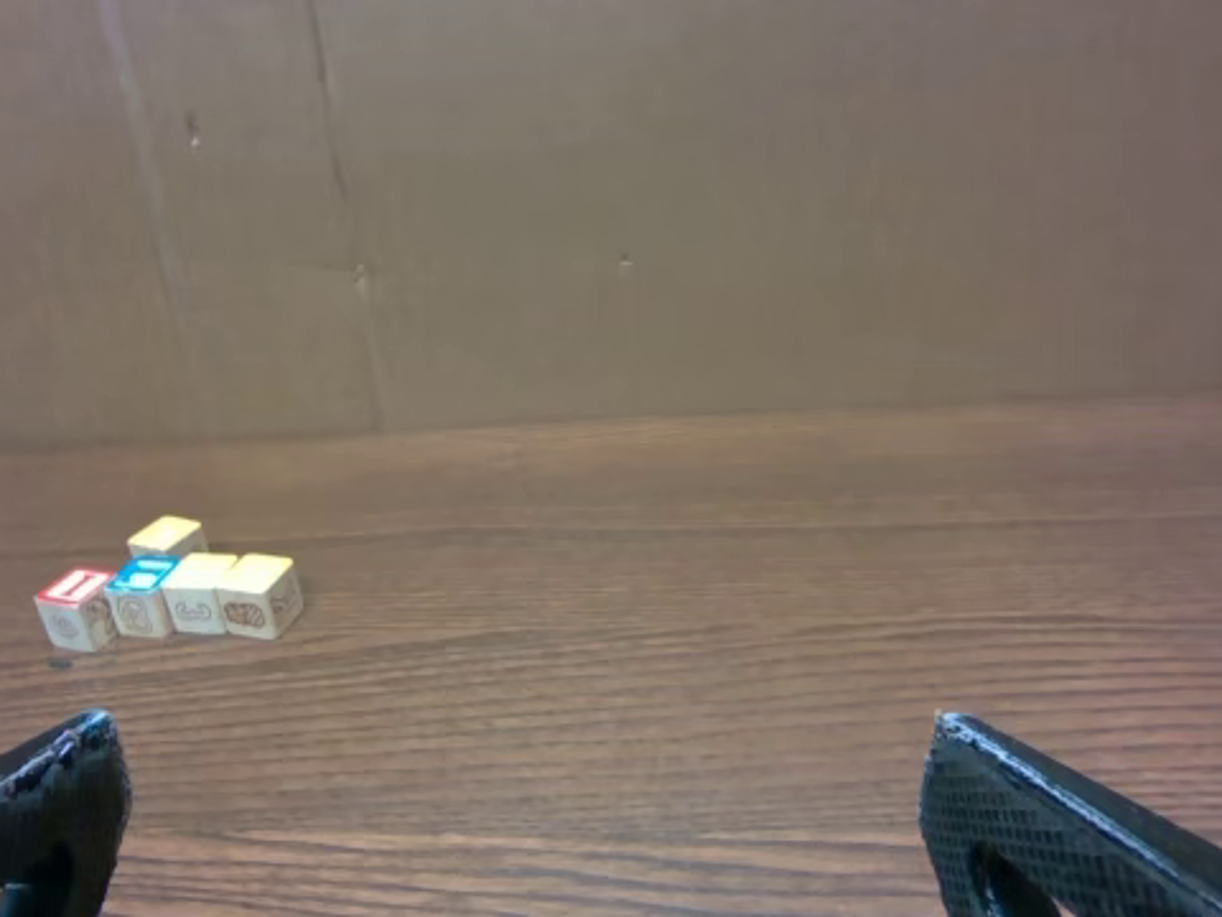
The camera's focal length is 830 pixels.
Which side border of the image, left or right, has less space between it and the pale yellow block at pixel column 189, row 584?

left

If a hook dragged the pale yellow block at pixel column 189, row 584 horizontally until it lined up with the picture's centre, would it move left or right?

right

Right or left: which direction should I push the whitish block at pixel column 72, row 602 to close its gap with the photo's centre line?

right

